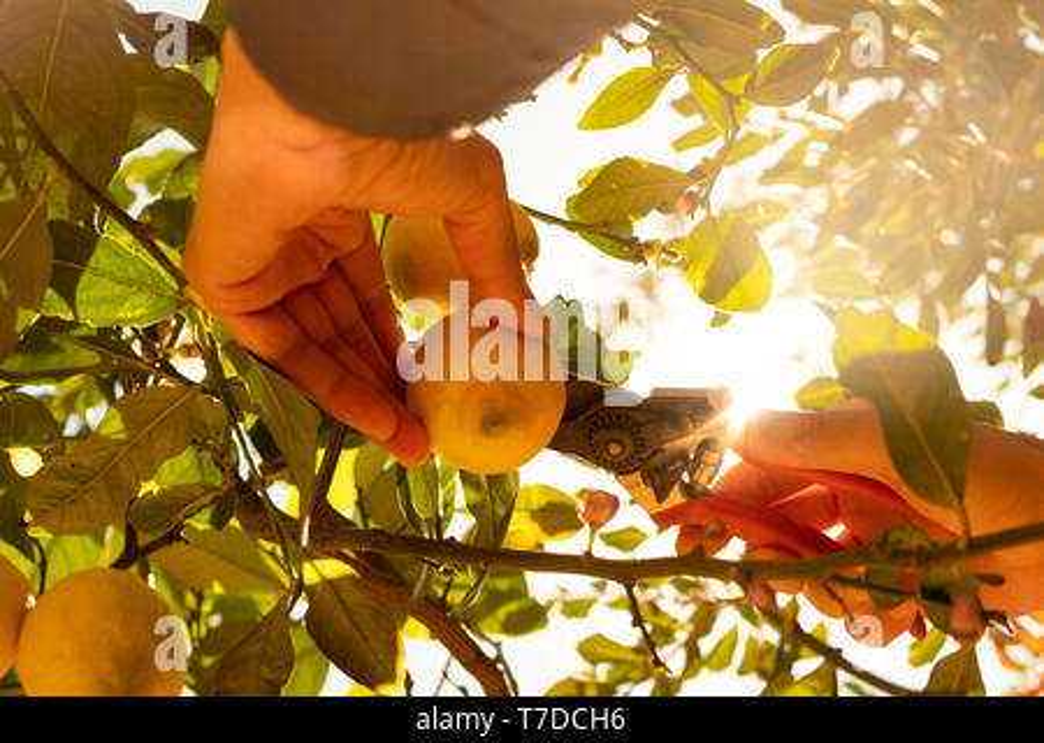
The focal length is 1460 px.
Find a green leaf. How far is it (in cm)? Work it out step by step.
Location: (912, 407)
Endpoints: (857, 312), (961, 511)
Span in pixels = sqrt((961 - 857)^2 + (511 - 312)^2) = 225 px
Physical span ≈ 7.8 cm
Distance = focal length * physical span / span in pixels = 1460 * 7.8 / 225 = 50.6 cm
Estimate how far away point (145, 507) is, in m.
0.678
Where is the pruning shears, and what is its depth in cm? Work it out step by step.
Location: (648, 437)
Endpoints: (562, 419), (722, 456)
Span in pixels = sqrt((722 - 562)^2 + (456 - 419)^2) = 164 px
Physical span ≈ 7.4 cm
Distance = focal length * physical span / span in pixels = 1460 * 7.4 / 164 = 65.9 cm
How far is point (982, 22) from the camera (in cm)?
83.8
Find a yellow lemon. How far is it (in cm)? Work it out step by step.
Location: (98, 639)
Endpoints: (22, 637), (170, 639)
Span in pixels = sqrt((170 - 22)^2 + (639 - 637)^2) = 148 px
Physical span ≈ 5.9 cm
Distance = focal length * physical span / span in pixels = 1460 * 5.9 / 148 = 58.2 cm
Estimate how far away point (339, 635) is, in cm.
66.1
